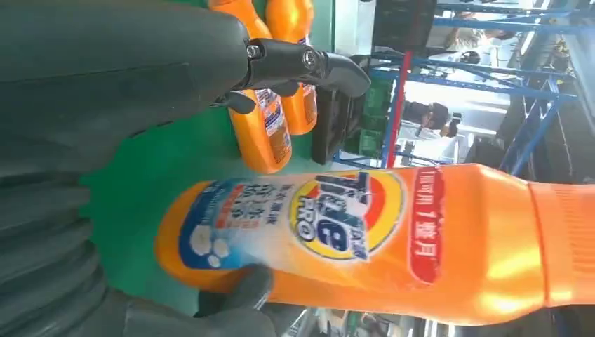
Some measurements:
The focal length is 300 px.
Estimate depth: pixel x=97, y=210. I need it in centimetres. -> 29.0 centimetres or so.
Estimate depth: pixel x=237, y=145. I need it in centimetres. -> 49.7 centimetres or so.
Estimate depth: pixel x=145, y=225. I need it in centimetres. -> 35.1 centimetres or so.
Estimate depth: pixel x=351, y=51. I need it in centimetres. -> 96.6 centimetres or so.
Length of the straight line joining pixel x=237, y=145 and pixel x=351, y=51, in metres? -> The distance is about 0.639 metres.
